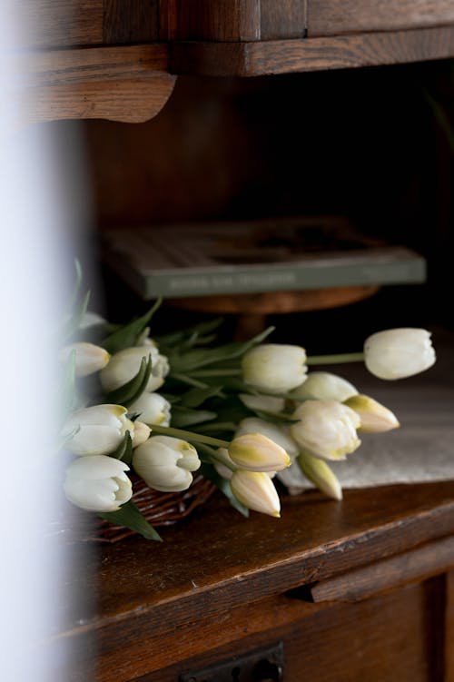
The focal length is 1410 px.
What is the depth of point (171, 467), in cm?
105.8
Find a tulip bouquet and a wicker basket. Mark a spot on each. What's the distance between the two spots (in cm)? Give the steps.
Tulip bouquet: pixel (210, 412), depth: about 113.9 cm
Wicker basket: pixel (156, 508), depth: about 111.0 cm
Offset in the image plane: about 8.5 cm
Depth offset = 113.9 - 111.0 = 2.9 cm
Straight-line distance = sqrt(offset in the image plane^2 + depth offset^2) = sqrt(8.5^2 + 2.9^2) = 9.0 cm
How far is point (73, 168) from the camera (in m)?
1.523
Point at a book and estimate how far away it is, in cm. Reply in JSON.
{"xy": [254, 257], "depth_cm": 138.7}
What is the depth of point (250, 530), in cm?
111.7
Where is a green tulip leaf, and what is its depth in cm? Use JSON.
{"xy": [213, 354], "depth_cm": 117.5}
